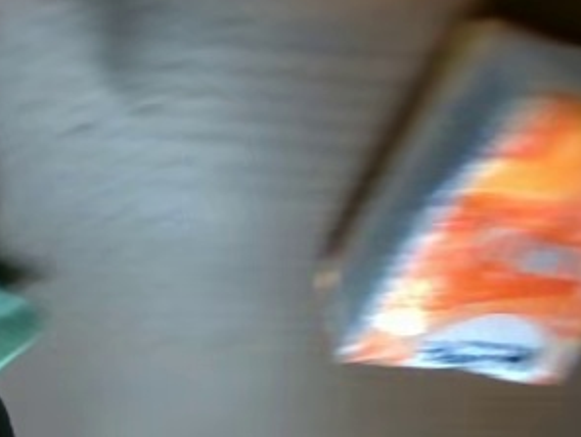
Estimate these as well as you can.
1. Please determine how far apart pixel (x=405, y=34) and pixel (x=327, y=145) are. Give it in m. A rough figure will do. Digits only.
0.03
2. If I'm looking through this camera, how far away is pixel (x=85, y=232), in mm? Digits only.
144
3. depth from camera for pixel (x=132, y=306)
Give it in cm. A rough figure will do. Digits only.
16
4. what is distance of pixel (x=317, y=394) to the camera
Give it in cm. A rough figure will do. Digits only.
20
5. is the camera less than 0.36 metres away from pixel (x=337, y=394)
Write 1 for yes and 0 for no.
1
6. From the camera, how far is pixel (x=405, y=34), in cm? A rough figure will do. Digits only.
12
